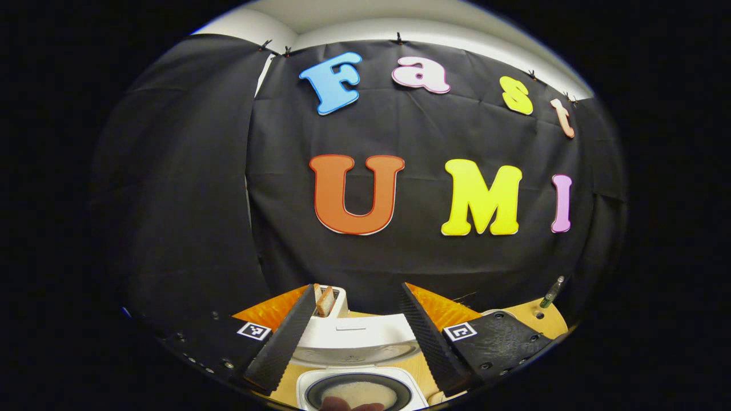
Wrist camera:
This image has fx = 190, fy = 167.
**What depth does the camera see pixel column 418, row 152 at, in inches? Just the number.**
21.4

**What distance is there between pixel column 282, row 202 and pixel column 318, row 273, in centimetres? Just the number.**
31.5

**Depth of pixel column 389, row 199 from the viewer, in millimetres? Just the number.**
574

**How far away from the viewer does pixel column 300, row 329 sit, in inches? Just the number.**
3.6

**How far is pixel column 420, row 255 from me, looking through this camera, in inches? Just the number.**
22.6

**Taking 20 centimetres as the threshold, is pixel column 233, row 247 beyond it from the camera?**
yes

